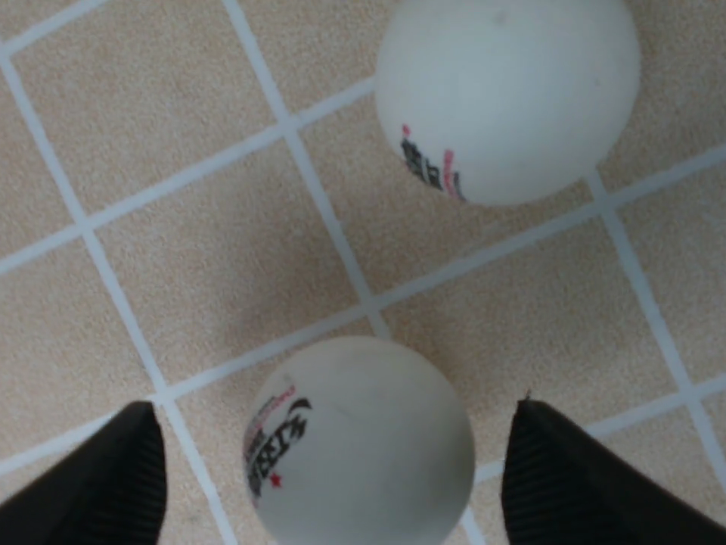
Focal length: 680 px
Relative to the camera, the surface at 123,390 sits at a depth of 14.2 cm.
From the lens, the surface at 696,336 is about 13.2 cm away.
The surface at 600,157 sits 10.4 cm from the camera.
